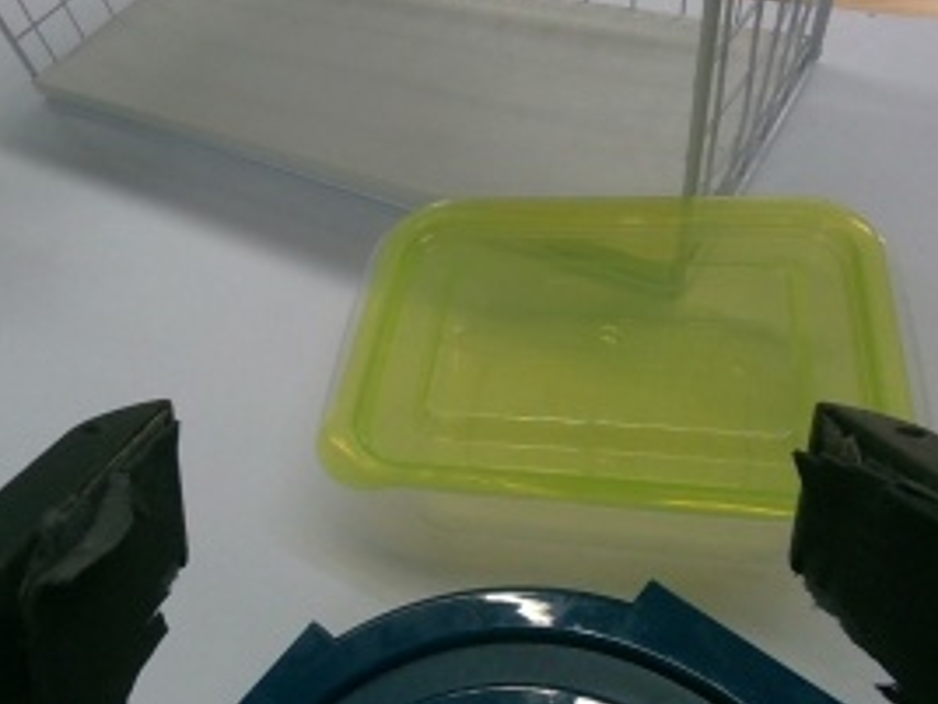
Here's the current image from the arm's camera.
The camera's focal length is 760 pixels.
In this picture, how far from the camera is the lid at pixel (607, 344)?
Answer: 0.225 meters
